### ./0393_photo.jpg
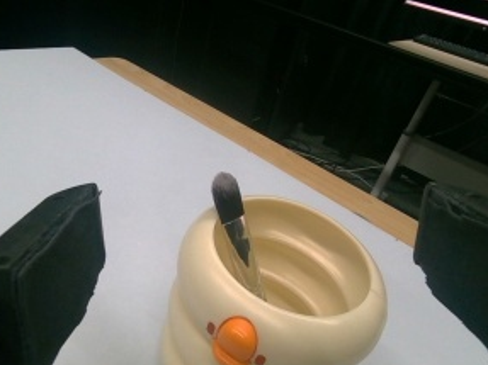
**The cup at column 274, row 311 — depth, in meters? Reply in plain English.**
I'd estimate 0.146 meters.

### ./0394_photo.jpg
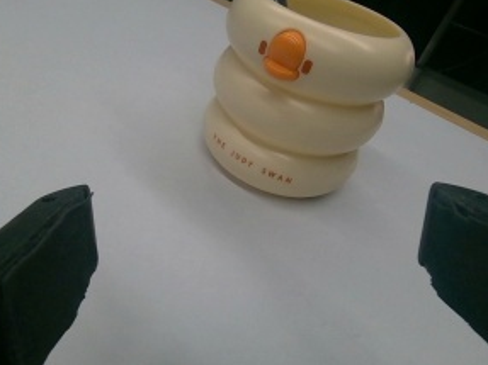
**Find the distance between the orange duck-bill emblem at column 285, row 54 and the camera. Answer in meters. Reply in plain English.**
It's about 0.164 meters away.

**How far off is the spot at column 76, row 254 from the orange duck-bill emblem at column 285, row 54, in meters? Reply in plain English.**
It comes to 0.124 meters.

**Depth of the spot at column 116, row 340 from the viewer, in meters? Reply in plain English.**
The camera is 0.135 meters from the spot at column 116, row 340.

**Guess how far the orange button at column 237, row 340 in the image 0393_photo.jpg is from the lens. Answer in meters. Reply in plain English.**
It's 0.141 meters away.

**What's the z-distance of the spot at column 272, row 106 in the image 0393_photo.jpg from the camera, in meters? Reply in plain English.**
I'd say 1.732 meters.

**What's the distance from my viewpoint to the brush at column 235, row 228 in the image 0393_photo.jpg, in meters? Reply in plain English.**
Looks like 0.185 meters.

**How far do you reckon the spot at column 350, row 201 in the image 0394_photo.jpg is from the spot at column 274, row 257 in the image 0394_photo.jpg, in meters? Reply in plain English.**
~0.079 meters

